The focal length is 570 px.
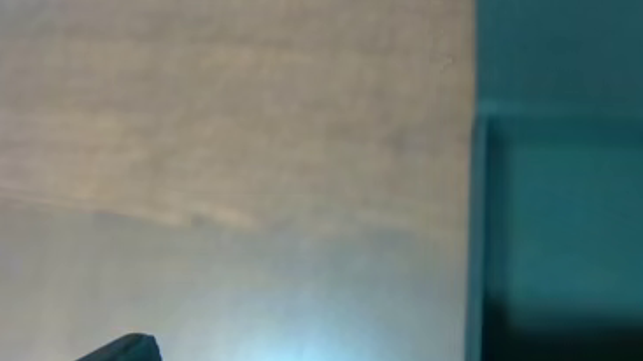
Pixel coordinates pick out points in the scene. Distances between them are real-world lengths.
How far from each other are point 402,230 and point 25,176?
0.307 metres

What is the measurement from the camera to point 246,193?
1.504 feet

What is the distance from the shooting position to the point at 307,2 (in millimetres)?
466

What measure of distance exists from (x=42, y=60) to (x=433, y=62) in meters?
0.323

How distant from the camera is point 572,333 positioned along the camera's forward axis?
0.391 metres

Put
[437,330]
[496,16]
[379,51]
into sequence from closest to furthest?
[496,16]
[437,330]
[379,51]

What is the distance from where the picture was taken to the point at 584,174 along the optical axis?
40.1 centimetres

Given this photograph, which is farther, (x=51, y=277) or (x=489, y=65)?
(x=51, y=277)

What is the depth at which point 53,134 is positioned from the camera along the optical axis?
1.640 ft

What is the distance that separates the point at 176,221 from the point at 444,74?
0.238 metres

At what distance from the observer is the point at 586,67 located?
34.9cm

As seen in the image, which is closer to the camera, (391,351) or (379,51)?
(391,351)

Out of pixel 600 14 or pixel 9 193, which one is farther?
pixel 9 193

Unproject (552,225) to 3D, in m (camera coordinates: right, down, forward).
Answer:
(0.172, 0.034, 0.402)

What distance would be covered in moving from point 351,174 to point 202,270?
0.136m

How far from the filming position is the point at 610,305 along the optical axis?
1.269 ft

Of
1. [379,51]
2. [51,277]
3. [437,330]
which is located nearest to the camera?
[437,330]

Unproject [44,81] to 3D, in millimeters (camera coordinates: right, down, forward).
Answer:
(-223, -82, 507)

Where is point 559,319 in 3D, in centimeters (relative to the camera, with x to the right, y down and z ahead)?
(17.3, 10.2, 39.4)

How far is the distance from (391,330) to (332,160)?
13.6 cm

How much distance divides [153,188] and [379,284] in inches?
7.63

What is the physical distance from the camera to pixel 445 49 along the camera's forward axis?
436 mm

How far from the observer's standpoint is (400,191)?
1.416ft
